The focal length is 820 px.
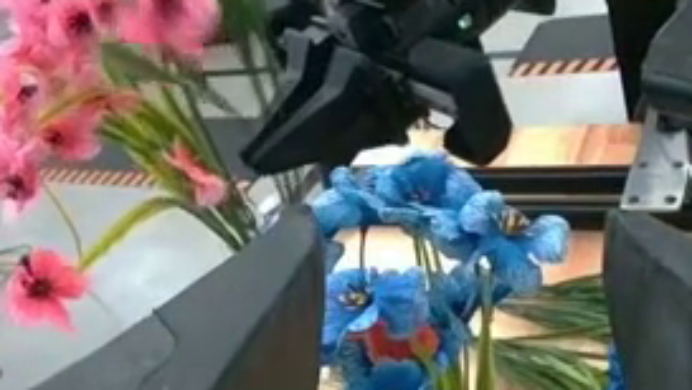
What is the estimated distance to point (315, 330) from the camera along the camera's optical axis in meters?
0.10

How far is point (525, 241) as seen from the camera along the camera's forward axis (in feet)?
0.81

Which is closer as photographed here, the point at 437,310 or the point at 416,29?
the point at 437,310

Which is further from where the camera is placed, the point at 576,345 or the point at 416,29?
the point at 576,345

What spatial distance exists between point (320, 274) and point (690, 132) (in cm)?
59.7

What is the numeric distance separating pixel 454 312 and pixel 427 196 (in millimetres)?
40

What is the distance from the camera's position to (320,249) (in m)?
0.10

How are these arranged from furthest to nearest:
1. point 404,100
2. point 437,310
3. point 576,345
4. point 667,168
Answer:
point 667,168 > point 576,345 > point 404,100 > point 437,310

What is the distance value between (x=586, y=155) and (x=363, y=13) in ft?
1.46

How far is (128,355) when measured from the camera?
0.230 ft

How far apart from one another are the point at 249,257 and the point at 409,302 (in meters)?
0.14

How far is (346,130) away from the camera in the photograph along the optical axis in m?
0.41

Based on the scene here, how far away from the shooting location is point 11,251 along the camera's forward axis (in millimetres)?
2953

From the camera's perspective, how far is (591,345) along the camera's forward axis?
584 millimetres

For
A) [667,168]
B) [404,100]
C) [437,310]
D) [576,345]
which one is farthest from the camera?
[667,168]

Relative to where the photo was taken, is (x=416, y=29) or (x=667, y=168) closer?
(x=416, y=29)

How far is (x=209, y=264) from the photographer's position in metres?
2.52

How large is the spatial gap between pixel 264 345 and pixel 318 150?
337mm

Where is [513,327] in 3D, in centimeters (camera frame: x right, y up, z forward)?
(12.7, -9.9, 62.9)

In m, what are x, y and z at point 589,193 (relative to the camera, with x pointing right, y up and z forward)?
(0.217, 0.002, 0.722)

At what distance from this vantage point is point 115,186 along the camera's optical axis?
317.5 cm

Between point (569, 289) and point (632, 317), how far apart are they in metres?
0.56

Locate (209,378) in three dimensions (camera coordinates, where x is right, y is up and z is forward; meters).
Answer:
(-0.010, -0.014, 0.066)
